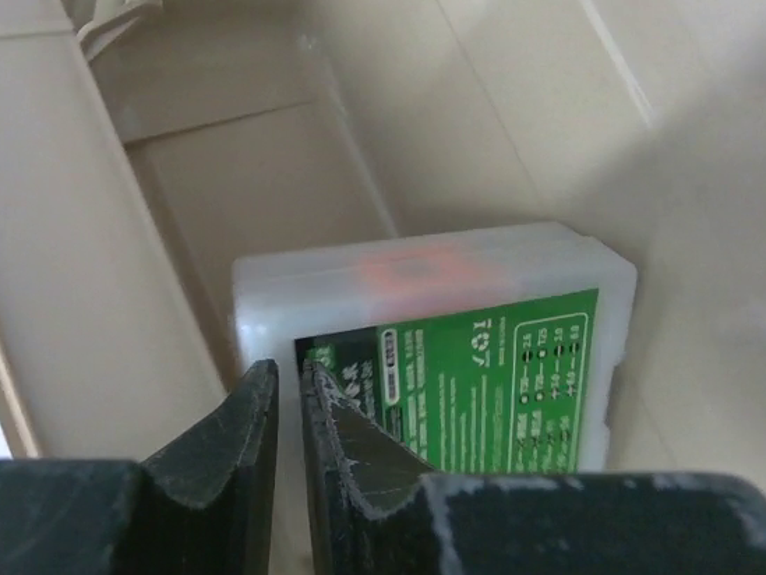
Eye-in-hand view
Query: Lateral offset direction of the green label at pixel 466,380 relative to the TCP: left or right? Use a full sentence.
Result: The lateral correction needed for the green label at pixel 466,380 is to the right.
